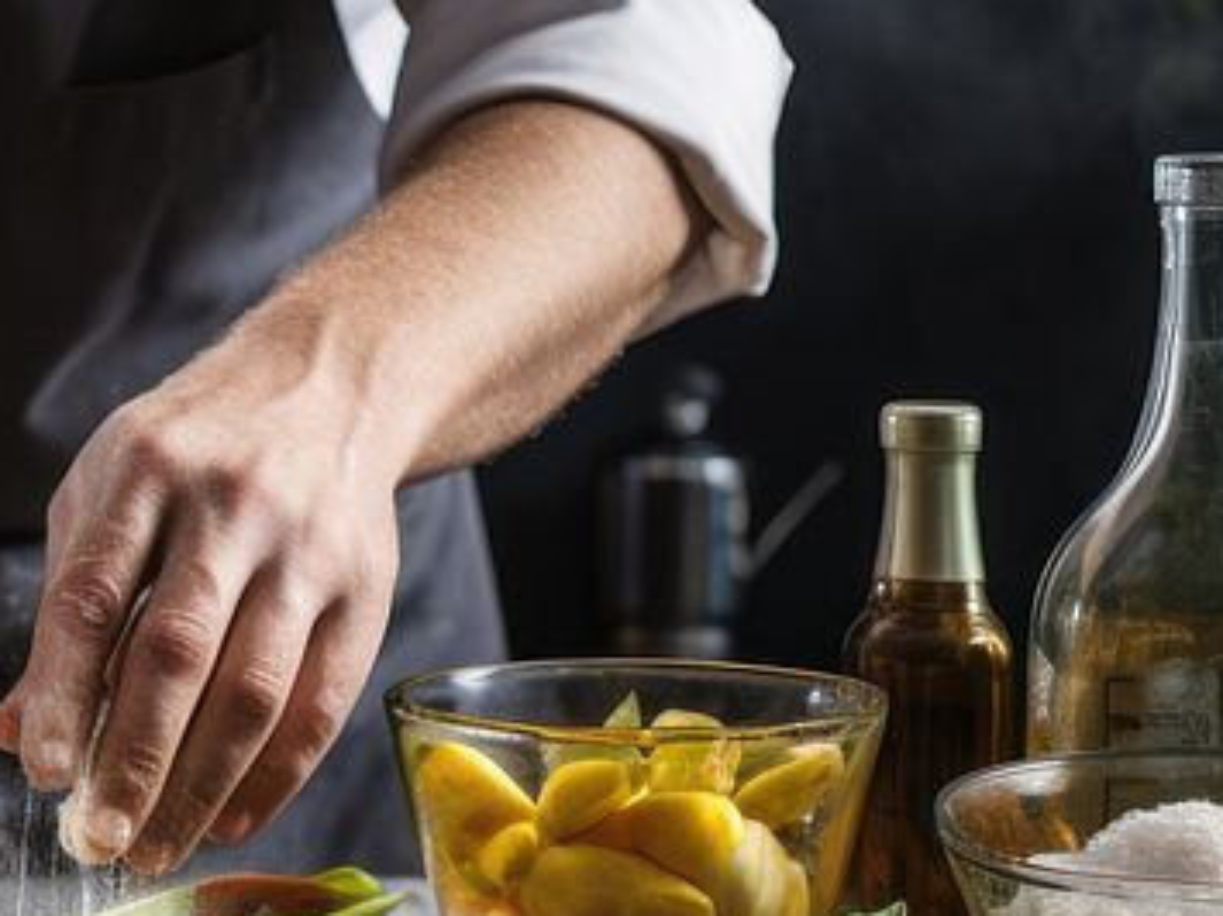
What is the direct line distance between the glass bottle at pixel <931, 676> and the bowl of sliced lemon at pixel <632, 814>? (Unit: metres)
0.12 m
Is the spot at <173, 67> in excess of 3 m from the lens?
no
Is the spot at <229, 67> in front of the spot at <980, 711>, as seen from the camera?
no
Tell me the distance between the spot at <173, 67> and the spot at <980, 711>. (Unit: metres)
0.51 m
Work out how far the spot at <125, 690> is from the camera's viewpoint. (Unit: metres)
1.29 m
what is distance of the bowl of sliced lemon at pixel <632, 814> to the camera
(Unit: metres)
1.34 m
